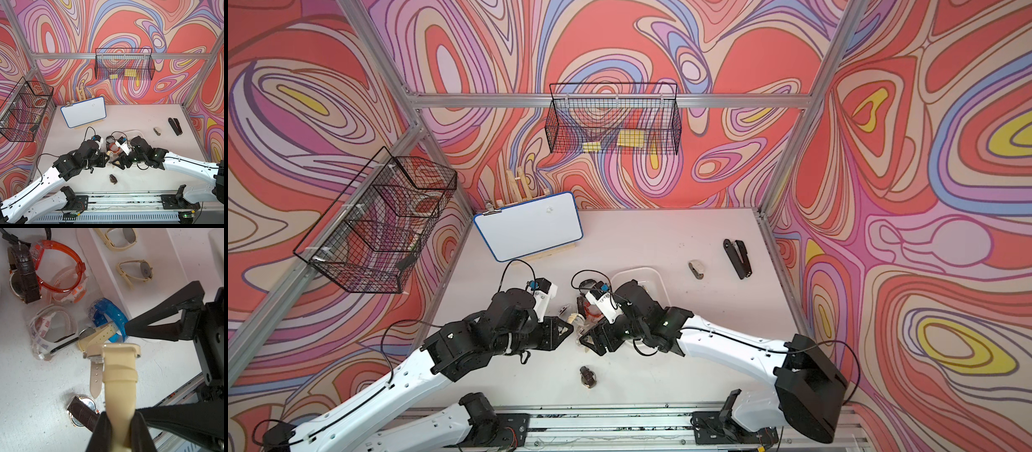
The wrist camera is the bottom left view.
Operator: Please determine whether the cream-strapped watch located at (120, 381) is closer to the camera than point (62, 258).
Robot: yes
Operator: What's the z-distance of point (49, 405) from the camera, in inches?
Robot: 10.2in
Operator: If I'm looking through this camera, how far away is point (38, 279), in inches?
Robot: 8.9in
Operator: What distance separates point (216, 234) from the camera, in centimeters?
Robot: 7.8cm
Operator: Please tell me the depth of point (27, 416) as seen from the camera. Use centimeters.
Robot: 24.5cm
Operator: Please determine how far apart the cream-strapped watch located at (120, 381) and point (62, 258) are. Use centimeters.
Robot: 24.4cm
